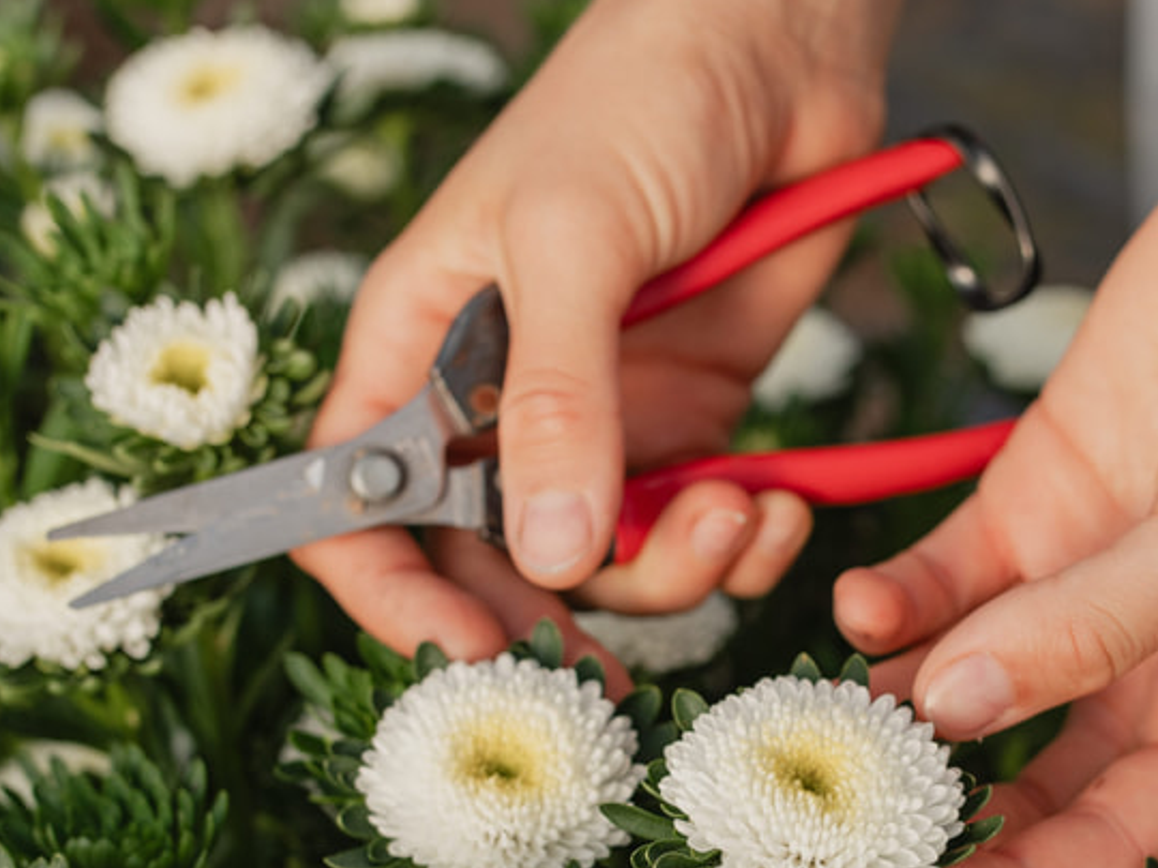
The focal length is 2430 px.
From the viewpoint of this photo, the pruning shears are 48.1 cm away.
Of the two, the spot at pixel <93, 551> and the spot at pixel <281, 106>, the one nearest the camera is the spot at pixel <93, 551>.
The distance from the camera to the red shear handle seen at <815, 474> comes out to 49.1 cm.
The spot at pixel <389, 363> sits 50.0 cm from the camera.
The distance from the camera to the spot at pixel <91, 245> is 48.9 cm.
